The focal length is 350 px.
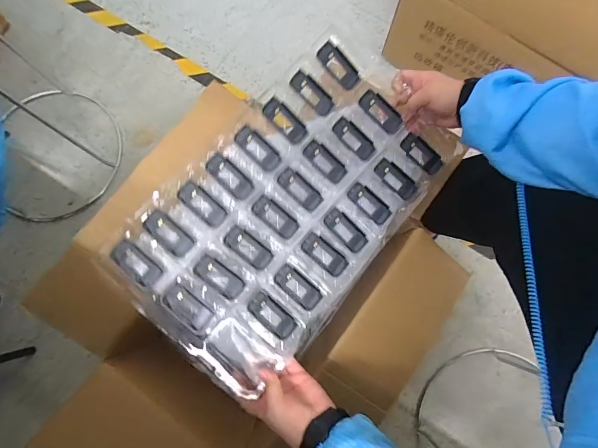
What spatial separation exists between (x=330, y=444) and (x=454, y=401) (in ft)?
2.02

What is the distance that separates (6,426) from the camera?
758mm

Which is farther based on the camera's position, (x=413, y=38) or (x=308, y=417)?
(x=413, y=38)

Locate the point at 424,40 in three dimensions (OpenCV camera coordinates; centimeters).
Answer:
(31.3, -45.9, 86.8)

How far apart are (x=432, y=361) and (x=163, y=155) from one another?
0.78 metres

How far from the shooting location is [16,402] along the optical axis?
78.5 cm

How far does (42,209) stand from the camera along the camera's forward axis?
0.91m

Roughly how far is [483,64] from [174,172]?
0.75 meters

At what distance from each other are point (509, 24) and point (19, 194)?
122.3 centimetres

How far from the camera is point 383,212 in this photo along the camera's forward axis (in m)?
0.55

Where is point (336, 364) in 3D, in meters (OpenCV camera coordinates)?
(0.066, 0.245, 0.606)

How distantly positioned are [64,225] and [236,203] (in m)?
0.66

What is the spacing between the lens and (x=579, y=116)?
36.8 cm

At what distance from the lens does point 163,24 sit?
1.03 metres

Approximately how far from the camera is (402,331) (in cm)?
65.6

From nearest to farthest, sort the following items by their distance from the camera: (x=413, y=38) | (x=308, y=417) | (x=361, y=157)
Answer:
1. (x=308, y=417)
2. (x=361, y=157)
3. (x=413, y=38)

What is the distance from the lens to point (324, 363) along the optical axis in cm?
60.0

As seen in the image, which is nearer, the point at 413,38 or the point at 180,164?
the point at 180,164

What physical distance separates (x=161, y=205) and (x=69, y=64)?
2.750ft

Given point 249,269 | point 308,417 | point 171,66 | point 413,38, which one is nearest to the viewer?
point 308,417

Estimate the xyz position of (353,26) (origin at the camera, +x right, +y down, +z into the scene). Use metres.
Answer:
(0.163, -0.595, 1.042)

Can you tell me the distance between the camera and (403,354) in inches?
25.59

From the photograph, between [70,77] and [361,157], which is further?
[70,77]
